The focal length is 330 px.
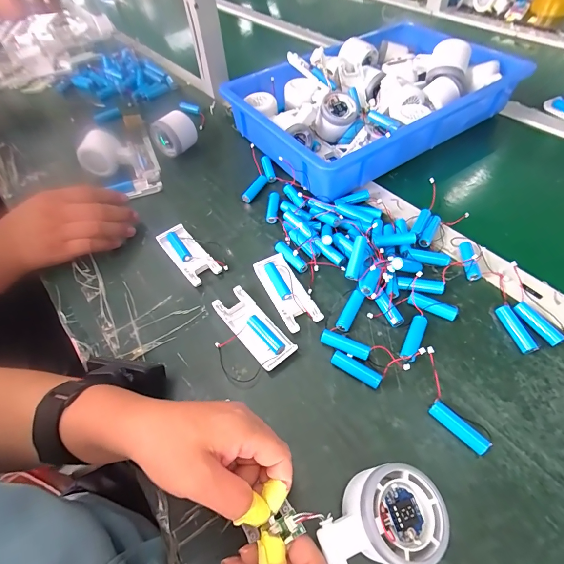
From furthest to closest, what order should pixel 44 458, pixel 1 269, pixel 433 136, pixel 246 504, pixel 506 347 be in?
pixel 433 136
pixel 1 269
pixel 506 347
pixel 44 458
pixel 246 504

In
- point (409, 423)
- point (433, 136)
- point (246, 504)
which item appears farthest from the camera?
point (433, 136)

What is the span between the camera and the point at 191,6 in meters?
0.529

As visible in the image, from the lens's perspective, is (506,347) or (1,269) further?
(1,269)

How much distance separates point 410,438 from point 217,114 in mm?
609

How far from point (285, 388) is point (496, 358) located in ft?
0.704

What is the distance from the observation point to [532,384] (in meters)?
0.319

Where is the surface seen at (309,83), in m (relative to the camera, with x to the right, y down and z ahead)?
(0.045, -0.325, 0.546)

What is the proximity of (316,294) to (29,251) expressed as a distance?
0.356 metres

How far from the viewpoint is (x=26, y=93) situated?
755mm

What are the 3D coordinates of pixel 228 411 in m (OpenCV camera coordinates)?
(-0.038, 0.093, 0.240)

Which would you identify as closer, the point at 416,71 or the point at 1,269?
the point at 1,269

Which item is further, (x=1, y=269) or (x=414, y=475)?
(x=1, y=269)

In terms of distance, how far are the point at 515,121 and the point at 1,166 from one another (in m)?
0.886

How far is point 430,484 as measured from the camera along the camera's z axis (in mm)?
236

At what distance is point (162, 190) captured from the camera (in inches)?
20.88

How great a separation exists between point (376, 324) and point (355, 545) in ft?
0.656

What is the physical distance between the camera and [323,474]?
0.287 meters

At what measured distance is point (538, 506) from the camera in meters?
0.264

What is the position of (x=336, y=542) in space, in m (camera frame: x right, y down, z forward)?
(0.037, 0.175, 0.224)

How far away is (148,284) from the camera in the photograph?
0.420 meters

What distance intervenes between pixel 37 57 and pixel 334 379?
0.991m

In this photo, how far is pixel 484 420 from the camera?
0.303 meters
